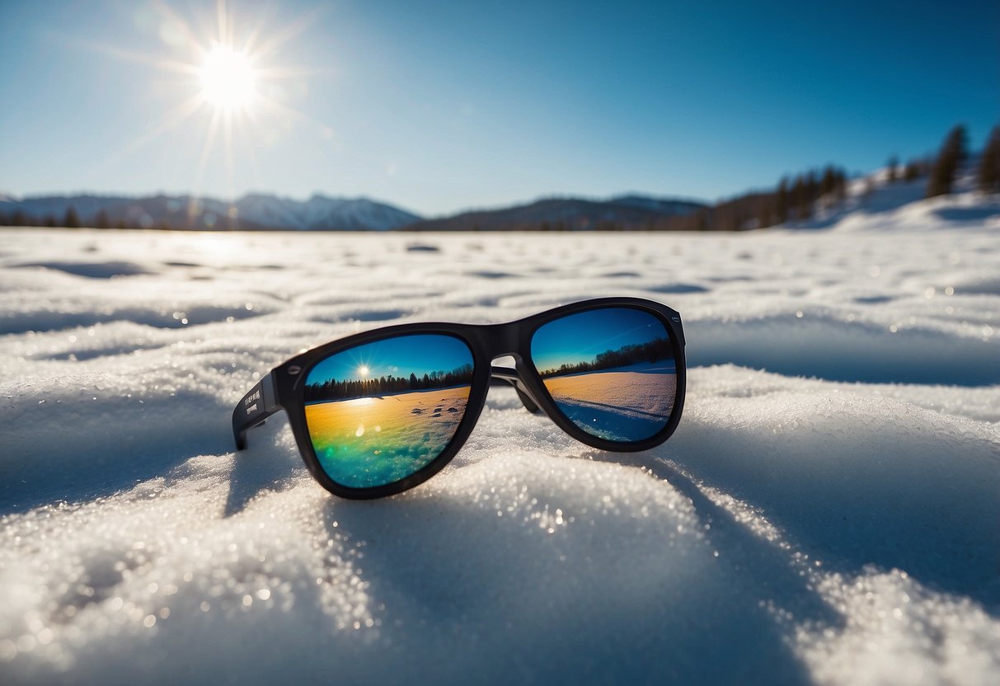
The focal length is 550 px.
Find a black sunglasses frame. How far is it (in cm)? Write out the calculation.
Pixel: (485, 353)
Opposite edges: (233, 417), (681, 353)
Apparent size = √((681 - 233)² + (417 - 353)²) = 453 px
True size ≈ 15.6 cm
Distance = focal length × true size / apparent size = 550 × 15.6 / 453 = 18.9 cm
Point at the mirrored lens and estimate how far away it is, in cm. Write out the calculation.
Pixel: (387, 406)
Opposite edges: (317, 454), (471, 352)
Apparent size = √((471 - 317)² + (454 - 352)²) = 185 px
True size ≈ 5.9 cm
Distance = focal length × true size / apparent size = 550 × 5.9 / 185 = 17.5 cm
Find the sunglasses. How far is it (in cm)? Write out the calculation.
Pixel: (449, 377)
Opposite edges: (233, 425), (681, 357)
Apparent size = √((681 - 233)² + (425 - 357)²) = 453 px
True size ≈ 15.6 cm
Distance = focal length × true size / apparent size = 550 × 15.6 / 453 = 18.9 cm
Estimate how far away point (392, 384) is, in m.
0.18
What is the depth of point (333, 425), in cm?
16.9
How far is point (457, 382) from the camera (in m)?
0.19
